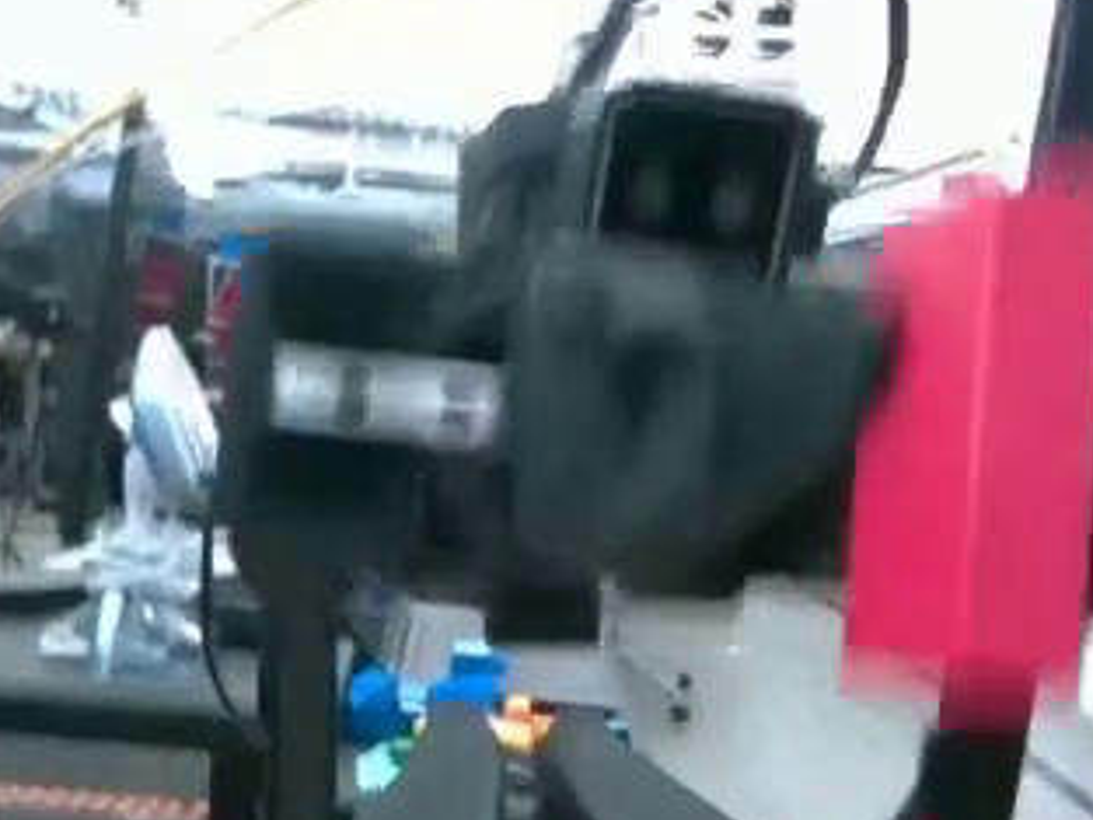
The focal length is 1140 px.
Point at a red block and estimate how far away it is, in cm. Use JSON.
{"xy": [979, 444], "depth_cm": 12.5}
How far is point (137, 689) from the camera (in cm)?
102.4
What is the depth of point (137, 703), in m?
1.01
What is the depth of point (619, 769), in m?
0.09
